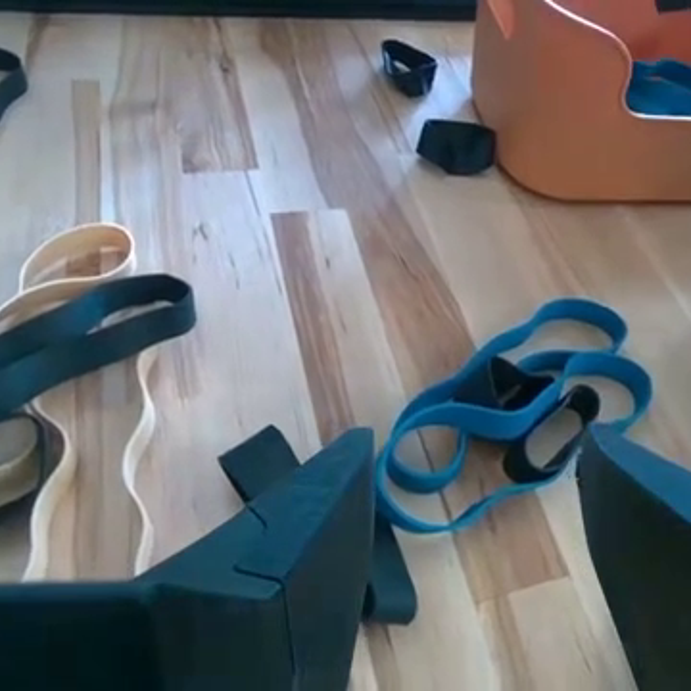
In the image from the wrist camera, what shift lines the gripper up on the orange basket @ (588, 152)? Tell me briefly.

Approximately 3 inches to the right and 1 inch up.

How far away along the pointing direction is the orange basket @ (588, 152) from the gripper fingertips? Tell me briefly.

It's 11 inches.

